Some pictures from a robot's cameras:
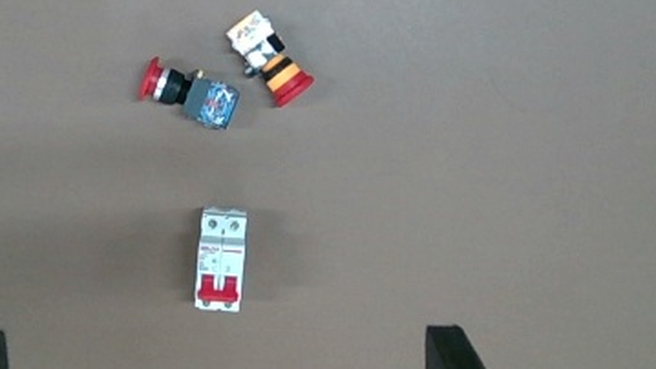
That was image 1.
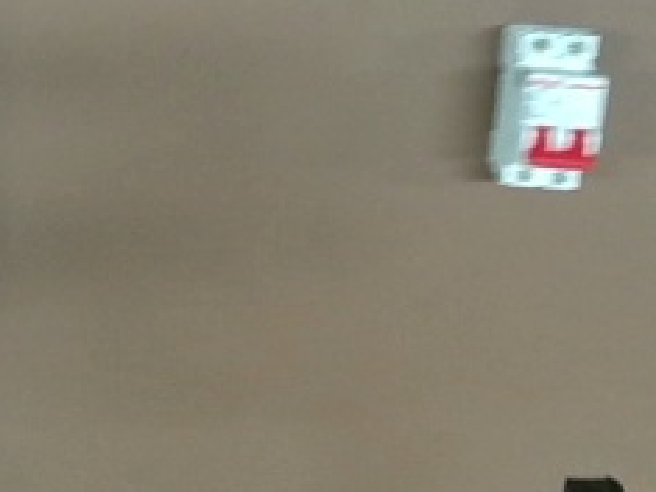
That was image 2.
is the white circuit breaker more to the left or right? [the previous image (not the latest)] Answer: left
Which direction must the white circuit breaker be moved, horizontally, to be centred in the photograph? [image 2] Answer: left
